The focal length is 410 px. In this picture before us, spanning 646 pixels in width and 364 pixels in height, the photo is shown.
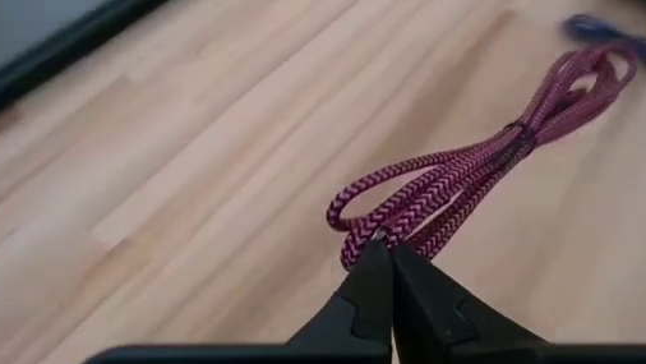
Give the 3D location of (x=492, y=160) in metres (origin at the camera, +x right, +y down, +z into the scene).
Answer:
(0.061, -0.008, 0.144)

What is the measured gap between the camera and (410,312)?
7.7 centimetres

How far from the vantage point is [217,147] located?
33.2cm

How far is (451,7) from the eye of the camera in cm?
40.4

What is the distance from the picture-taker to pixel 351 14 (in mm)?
399

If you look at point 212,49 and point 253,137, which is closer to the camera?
point 253,137

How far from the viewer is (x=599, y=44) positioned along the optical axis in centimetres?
37.6

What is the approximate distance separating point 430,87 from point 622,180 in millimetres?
174

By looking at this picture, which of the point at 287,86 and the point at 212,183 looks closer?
the point at 212,183

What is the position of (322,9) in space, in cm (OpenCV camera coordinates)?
(0.0, -16.6, 40.2)

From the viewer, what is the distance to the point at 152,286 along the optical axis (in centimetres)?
28.4

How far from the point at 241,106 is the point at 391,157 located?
0.131 metres

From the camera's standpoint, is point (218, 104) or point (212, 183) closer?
point (212, 183)

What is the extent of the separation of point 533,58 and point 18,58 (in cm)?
44.1

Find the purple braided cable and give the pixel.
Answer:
(479, 170)

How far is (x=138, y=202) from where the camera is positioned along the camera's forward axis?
0.312m

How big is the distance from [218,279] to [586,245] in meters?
0.268

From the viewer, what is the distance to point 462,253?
0.290 metres
